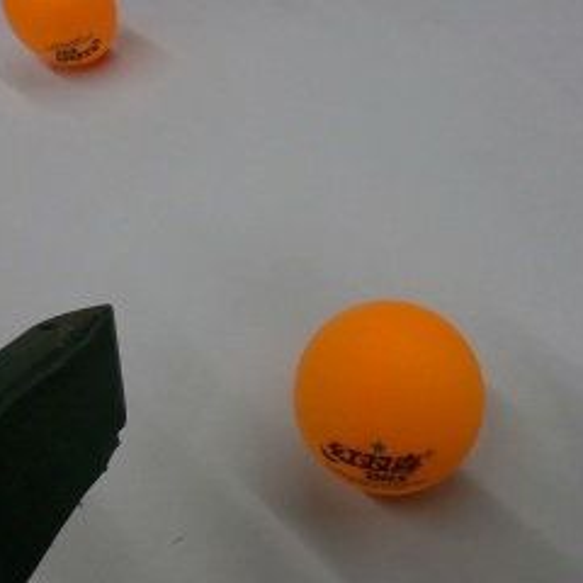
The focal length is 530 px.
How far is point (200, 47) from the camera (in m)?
0.229
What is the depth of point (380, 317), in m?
0.104
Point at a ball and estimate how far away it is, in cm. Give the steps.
Pixel: (387, 382)
Endpoints: (388, 302), (388, 494)
Size in pixels = 494 − 302 = 192 px
Physical size ≈ 3.7 cm
Distance = focal length × physical size ÷ size in pixels = 530 × 3.7 ÷ 192 = 10.2 cm
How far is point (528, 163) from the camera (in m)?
0.191
